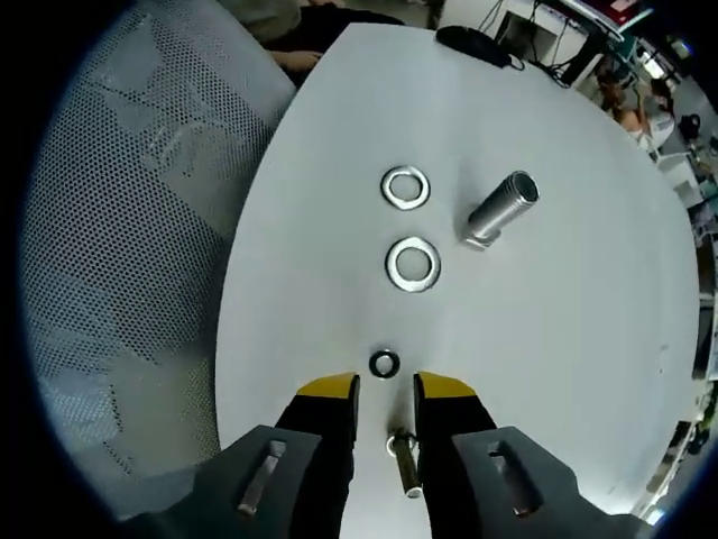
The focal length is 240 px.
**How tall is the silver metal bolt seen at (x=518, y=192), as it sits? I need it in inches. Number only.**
2.7

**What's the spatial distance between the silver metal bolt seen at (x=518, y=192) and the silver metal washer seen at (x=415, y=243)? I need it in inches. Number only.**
3.0

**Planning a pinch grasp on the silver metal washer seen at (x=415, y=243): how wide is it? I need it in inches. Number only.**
1.4

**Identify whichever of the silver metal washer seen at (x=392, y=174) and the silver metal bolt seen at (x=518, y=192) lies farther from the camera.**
silver metal washer

